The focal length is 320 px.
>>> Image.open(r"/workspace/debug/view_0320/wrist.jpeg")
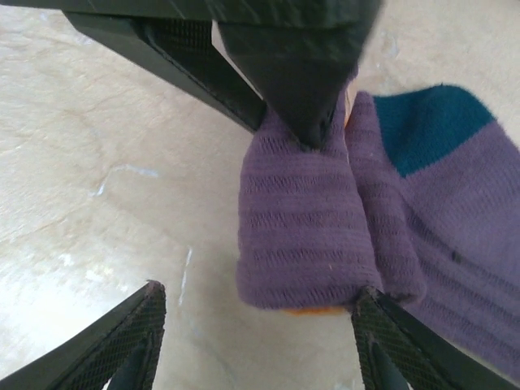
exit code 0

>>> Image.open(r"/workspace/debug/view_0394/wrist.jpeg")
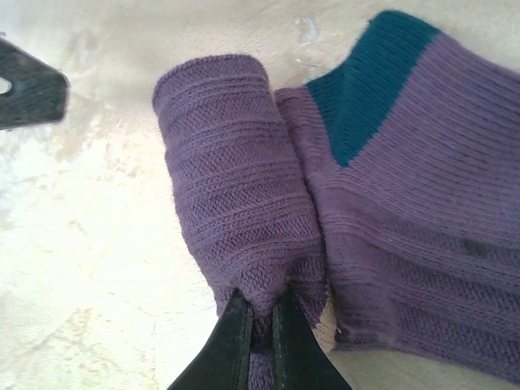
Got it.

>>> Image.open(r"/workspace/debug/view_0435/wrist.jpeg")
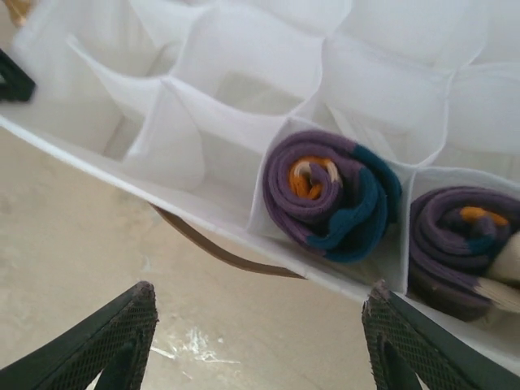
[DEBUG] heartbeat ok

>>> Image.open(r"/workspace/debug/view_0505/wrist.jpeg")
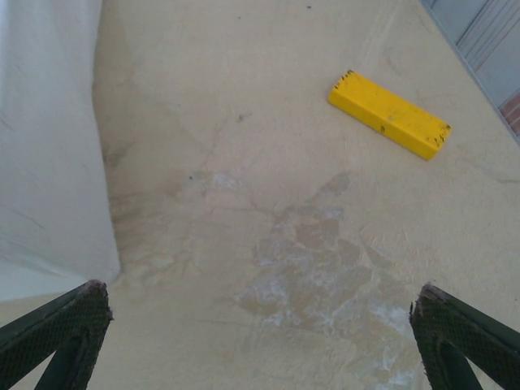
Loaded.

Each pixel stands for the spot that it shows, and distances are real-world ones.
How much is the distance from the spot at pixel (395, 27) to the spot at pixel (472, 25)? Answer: 11.7 centimeters
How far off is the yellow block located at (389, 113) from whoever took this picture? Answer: 23.8 centimeters
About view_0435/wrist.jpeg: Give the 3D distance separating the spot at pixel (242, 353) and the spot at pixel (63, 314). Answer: 14.5 centimeters
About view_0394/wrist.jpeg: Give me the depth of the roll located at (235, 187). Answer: 8.6 centimeters
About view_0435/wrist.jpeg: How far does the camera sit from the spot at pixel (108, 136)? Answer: 27.6 centimeters
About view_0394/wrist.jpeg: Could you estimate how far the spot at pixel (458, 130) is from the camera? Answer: 8.6 centimeters
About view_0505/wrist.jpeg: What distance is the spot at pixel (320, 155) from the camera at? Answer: 23.3 centimeters
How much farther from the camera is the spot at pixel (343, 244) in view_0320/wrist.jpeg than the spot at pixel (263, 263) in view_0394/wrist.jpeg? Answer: 2.1 centimeters
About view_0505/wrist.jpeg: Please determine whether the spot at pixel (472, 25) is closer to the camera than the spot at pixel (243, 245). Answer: No
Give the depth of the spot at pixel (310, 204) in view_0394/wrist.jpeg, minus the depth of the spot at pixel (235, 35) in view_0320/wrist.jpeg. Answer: 5.3 centimeters
